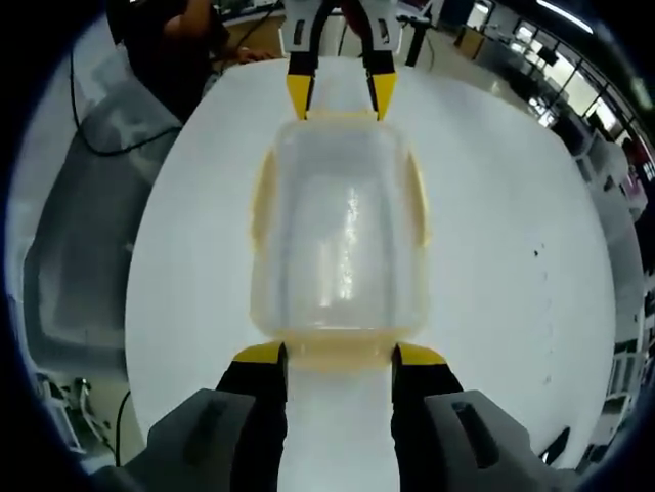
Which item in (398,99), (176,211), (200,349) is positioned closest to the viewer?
(200,349)

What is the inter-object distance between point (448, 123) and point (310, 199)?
298 mm

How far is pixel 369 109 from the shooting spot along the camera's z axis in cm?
29.1

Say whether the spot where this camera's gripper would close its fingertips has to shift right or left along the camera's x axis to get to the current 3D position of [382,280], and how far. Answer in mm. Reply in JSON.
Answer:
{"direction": "right", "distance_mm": 29}

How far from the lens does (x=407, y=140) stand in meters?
0.271

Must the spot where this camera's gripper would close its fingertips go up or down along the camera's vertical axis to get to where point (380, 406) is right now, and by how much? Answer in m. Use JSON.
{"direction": "down", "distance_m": 0.096}

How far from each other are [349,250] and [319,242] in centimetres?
2.8

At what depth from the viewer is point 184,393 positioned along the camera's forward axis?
0.499ft

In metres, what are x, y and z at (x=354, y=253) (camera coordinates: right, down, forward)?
(0.016, 0.004, 0.192)

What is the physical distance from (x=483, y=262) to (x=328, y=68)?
1.526 ft

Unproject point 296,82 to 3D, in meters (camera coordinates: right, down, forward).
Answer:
(-0.033, -0.139, 0.140)

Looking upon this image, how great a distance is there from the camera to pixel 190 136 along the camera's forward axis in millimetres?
264

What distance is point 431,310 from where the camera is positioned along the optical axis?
7.82 inches

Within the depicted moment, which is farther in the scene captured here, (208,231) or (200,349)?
(208,231)

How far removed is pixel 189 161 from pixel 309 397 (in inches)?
13.19

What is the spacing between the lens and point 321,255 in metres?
0.191

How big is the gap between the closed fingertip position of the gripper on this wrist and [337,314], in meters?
0.048

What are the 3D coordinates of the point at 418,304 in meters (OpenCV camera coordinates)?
(0.081, 0.056, 0.200)

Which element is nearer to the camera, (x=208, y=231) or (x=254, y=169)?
(x=208, y=231)

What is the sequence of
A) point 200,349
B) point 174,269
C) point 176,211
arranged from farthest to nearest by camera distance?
point 176,211 > point 174,269 > point 200,349

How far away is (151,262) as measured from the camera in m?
0.196

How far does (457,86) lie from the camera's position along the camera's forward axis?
1.227 feet

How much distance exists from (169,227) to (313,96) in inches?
11.68

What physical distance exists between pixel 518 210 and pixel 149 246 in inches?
20.96

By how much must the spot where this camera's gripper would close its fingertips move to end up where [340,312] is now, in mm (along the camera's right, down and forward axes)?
(-8, -3, 48)

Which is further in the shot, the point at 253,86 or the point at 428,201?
the point at 253,86

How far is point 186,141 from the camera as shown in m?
0.260
